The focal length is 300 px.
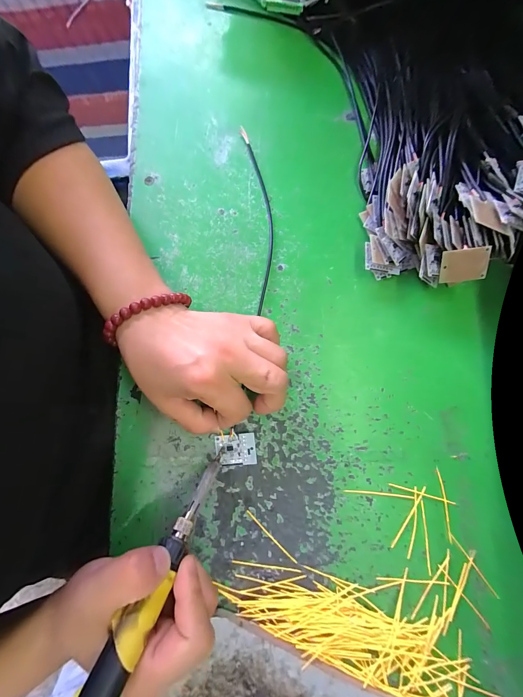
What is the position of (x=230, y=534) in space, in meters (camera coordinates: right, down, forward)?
(-0.024, 0.147, 0.237)

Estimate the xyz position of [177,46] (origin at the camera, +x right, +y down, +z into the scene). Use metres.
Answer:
(-0.088, -0.315, 0.315)

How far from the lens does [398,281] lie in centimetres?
26.4

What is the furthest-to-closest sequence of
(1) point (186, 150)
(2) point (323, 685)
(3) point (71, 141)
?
(1) point (186, 150), (3) point (71, 141), (2) point (323, 685)

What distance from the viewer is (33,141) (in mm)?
210

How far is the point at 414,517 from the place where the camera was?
23.3 centimetres

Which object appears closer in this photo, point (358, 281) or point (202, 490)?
point (202, 490)

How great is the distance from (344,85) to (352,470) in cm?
36.4

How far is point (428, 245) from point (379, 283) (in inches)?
1.83

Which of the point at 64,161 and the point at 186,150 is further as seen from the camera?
the point at 186,150

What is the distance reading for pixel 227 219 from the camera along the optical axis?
0.912ft

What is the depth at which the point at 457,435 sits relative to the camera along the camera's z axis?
24.2cm

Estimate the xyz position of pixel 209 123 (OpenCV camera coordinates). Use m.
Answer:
(-0.052, -0.223, 0.298)

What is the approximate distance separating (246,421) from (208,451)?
0.039 meters

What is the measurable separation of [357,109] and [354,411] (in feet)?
0.936

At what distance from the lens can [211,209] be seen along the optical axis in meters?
0.280

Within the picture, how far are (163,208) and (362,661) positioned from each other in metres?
0.397

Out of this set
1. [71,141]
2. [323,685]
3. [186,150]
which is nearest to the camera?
[323,685]

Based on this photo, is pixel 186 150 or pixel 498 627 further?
pixel 186 150

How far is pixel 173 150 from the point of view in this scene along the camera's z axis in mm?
291

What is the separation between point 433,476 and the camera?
0.237m

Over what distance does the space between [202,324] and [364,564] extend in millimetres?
219

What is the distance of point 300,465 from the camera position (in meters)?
0.242
